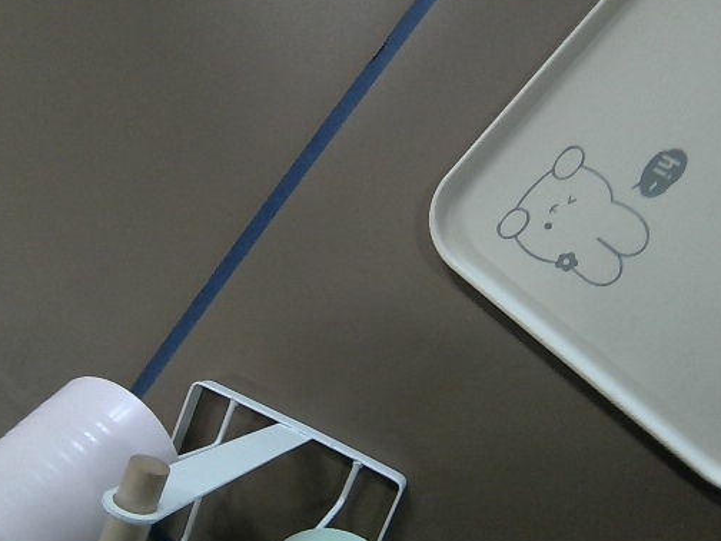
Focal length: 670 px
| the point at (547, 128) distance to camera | 354 mm |
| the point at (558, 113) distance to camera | 353 mm |
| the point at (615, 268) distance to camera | 341 mm |
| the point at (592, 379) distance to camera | 328 mm |
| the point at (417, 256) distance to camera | 365 mm |
